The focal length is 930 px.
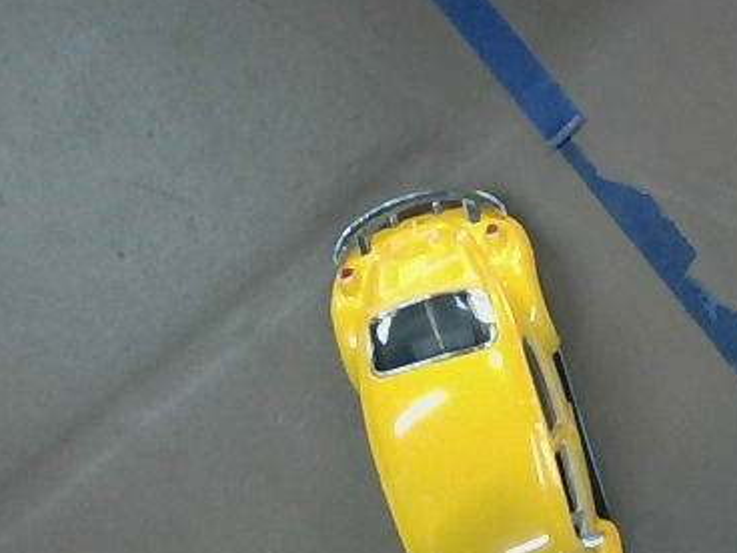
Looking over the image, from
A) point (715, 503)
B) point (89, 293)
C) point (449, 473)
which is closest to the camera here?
point (449, 473)

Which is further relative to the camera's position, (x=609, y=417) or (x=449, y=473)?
(x=609, y=417)

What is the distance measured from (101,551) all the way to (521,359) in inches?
5.20

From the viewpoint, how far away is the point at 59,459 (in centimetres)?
25.2

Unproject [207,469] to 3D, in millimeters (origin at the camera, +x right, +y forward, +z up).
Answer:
(-41, 244, -49)

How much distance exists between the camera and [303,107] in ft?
0.740

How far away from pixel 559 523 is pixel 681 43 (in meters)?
0.110

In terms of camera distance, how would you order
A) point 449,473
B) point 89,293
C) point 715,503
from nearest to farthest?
point 449,473, point 715,503, point 89,293

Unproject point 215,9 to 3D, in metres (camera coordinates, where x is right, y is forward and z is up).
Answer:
(-0.036, 0.226, 0.063)

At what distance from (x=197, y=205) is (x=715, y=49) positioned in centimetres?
12.8

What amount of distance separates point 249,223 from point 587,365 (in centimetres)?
8.9

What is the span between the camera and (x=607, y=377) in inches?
8.68

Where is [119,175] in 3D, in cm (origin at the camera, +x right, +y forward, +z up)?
(-6.0, 23.7, 2.5)

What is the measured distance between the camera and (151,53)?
9.09 inches

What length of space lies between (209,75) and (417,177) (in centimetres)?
5.5

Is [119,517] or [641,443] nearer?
[641,443]

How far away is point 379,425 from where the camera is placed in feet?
0.634

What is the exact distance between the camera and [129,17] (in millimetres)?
231

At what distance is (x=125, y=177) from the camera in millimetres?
237

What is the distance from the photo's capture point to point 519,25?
0.213 metres

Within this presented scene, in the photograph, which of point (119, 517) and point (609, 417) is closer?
point (609, 417)

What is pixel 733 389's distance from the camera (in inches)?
8.43
